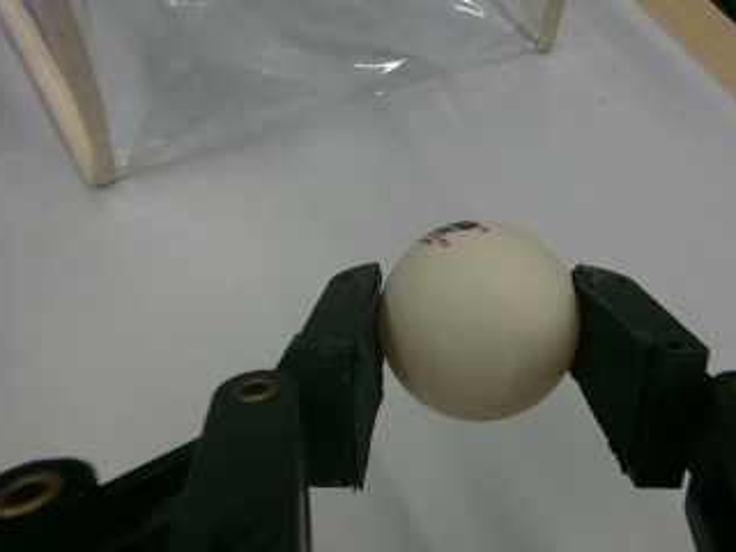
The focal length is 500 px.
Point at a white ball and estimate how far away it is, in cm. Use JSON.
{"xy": [479, 313], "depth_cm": 7.2}
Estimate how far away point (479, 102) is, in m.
0.260
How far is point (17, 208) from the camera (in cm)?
19.4
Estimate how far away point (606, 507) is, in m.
0.178
